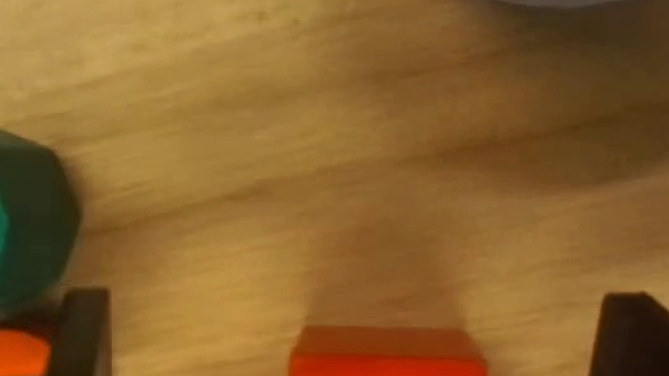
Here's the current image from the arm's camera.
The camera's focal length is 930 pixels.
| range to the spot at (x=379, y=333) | 182 millimetres |
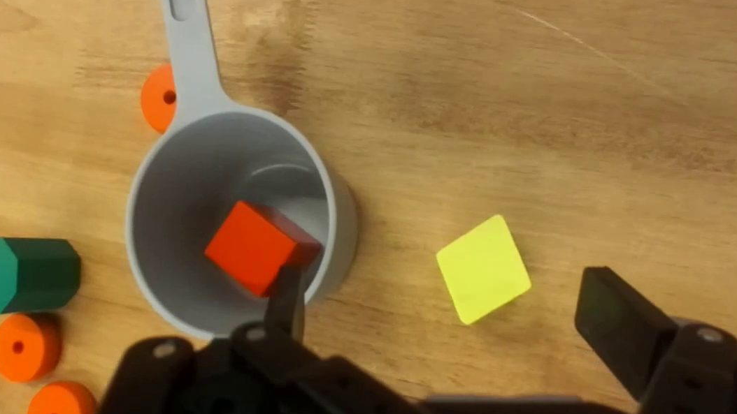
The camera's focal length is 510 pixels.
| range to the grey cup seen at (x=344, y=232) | 193 millimetres |
